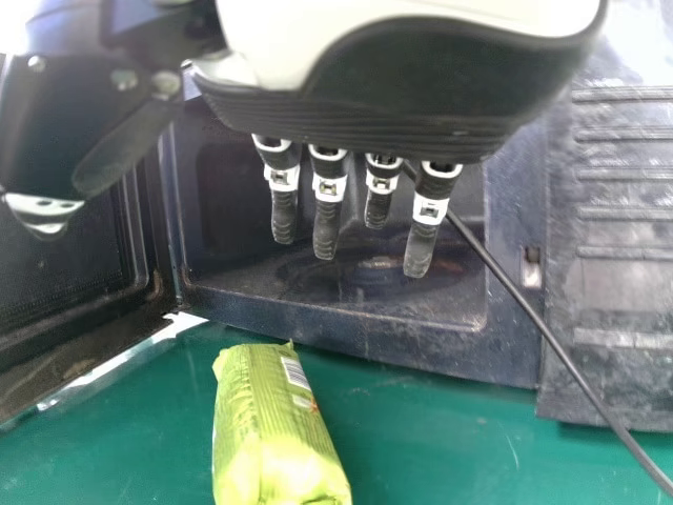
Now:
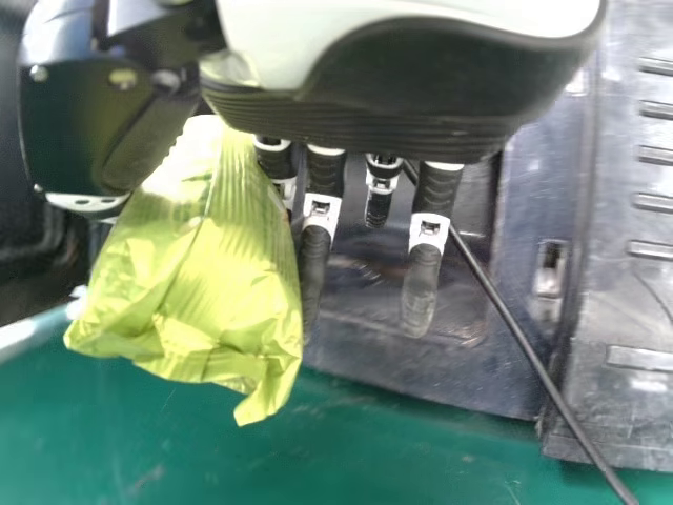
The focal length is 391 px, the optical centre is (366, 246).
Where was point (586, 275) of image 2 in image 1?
[547, 275]
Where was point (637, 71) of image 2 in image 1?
[571, 103]
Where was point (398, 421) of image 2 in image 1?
[430, 394]
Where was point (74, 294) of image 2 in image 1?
[166, 319]
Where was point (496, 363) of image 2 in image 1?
[500, 344]
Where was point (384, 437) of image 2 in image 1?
[417, 407]
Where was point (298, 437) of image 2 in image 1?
[352, 412]
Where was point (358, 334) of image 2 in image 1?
[392, 328]
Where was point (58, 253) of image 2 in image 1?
[148, 289]
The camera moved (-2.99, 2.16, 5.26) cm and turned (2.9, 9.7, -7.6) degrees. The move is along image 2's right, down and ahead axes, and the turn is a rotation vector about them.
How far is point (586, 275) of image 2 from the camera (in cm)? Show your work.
Match in image 1: (547, 275)
Lens distortion: too large to triangulate
Estimated depth: about 13.3 cm
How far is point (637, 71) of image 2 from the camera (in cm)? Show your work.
Match in image 1: (571, 103)
Lens distortion: too large to triangulate
Estimated depth: about 11.8 cm
